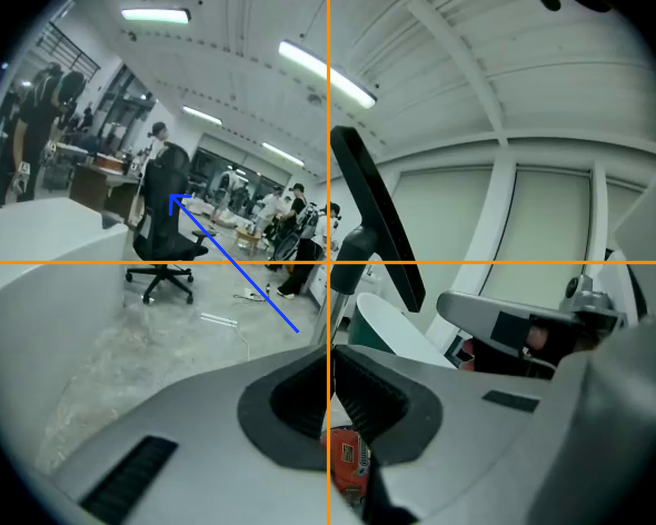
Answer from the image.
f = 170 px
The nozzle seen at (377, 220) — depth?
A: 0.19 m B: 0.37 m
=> A
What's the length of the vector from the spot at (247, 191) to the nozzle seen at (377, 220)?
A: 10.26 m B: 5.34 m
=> B
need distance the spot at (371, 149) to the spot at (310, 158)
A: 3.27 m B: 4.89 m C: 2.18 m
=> C
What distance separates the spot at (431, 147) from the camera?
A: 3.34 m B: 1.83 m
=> B
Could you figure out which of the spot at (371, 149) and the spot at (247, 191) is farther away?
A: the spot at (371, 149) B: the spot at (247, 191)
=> B
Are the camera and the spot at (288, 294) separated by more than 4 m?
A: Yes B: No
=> B
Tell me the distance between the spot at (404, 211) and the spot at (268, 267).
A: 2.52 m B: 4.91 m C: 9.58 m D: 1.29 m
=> A
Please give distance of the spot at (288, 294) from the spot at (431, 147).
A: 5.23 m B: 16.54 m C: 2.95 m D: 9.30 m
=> C
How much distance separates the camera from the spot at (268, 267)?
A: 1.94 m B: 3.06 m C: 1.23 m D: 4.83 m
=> B
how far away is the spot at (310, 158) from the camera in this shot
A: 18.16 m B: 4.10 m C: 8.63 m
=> B
